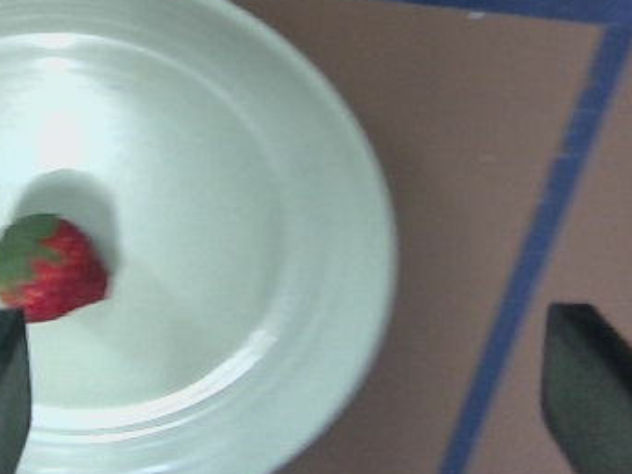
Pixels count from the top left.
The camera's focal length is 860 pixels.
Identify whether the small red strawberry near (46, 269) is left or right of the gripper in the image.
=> Left.
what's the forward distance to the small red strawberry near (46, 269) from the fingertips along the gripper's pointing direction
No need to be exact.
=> 3 inches.
